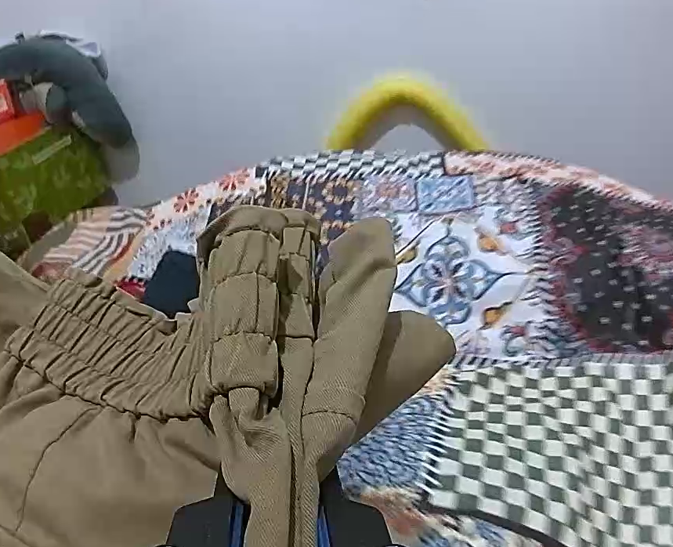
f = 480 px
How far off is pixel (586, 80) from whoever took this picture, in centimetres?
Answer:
Maybe 107.8 cm.
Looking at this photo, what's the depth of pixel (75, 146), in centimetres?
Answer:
Around 136.8 cm.
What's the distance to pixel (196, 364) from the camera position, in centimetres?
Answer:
It's 14.9 cm away.
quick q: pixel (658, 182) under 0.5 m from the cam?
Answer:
no
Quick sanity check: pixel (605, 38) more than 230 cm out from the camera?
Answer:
no
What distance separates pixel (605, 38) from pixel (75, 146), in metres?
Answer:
It comes to 1.569 m.
